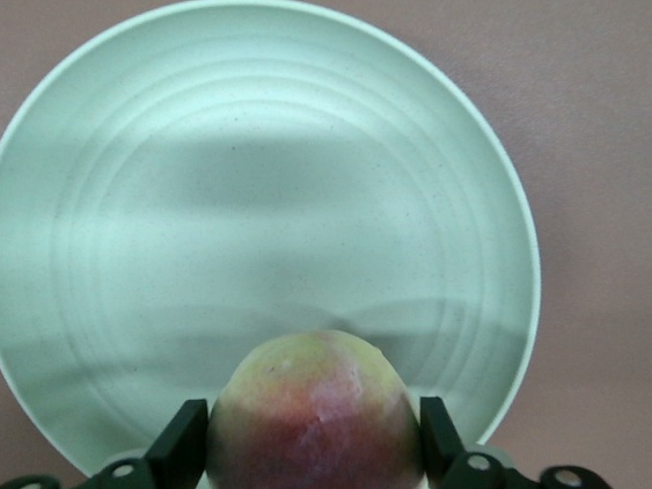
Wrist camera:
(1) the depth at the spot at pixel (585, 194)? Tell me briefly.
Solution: Roughly 18.5 cm.
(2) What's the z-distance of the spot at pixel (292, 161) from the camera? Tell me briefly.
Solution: 18.9 cm.
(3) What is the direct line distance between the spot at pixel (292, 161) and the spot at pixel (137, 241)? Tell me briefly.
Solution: Roughly 7.7 cm.
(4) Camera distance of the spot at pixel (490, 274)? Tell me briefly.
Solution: Depth: 18.5 cm.
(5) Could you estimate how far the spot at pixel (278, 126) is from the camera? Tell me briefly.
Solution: Close to 18.6 cm.
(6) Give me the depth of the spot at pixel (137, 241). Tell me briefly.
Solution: Approximately 19.9 cm.
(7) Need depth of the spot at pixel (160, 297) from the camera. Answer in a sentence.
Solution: I'd estimate 20.4 cm.
